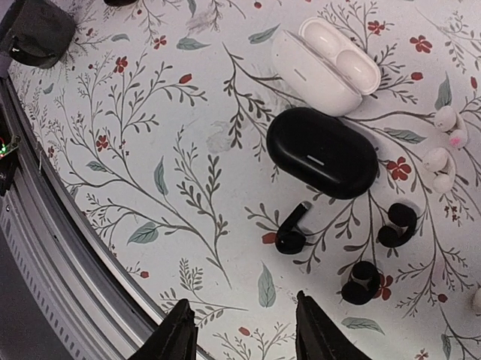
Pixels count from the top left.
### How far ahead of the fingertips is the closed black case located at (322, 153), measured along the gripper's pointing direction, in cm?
6.0 centimetres

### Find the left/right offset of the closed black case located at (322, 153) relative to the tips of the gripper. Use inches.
Right 1.6 inches

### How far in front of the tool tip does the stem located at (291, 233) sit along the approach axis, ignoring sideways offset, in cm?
5.5 centimetres

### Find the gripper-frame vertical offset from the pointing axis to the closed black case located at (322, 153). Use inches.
Up 1.7 inches

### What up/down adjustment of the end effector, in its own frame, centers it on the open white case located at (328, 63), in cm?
Up 9.1 centimetres

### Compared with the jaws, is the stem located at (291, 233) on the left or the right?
Right

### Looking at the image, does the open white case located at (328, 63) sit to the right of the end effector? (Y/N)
Y

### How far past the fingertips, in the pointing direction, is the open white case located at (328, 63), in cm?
9.0 centimetres

